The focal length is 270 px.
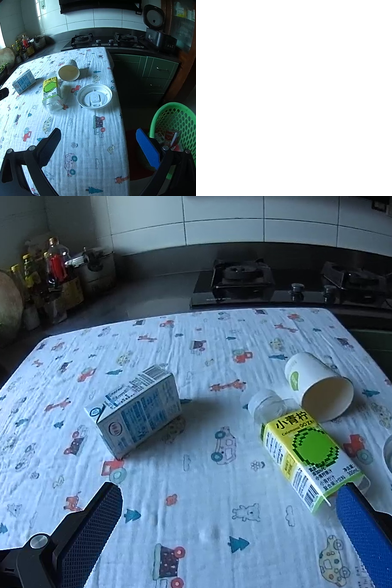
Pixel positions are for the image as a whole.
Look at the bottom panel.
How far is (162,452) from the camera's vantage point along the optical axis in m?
0.303

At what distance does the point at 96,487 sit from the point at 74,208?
120.8cm

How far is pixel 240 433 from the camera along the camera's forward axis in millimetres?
312

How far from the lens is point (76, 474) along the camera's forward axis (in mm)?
291

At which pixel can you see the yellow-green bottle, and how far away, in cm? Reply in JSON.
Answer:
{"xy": [307, 453], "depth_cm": 22.3}

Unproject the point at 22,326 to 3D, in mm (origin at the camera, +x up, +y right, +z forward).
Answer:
(238, -621, 773)

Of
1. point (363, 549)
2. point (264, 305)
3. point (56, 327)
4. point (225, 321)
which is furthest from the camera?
point (56, 327)

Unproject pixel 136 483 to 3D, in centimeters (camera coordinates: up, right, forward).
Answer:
(-9.8, -6.7, 27.3)

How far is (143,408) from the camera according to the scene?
29.9 cm

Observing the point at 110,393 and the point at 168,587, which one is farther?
the point at 110,393

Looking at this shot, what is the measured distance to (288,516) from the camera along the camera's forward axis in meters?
0.219

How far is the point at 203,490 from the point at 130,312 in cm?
61.0

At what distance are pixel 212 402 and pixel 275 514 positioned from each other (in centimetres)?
17.9

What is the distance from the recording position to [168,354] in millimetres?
480

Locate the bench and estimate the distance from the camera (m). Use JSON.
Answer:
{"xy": [209, 562], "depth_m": 0.196}

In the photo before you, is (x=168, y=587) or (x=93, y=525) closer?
(x=93, y=525)

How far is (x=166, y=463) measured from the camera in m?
0.290

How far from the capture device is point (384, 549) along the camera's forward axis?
5.6cm

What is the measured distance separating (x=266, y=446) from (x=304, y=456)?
5.6cm
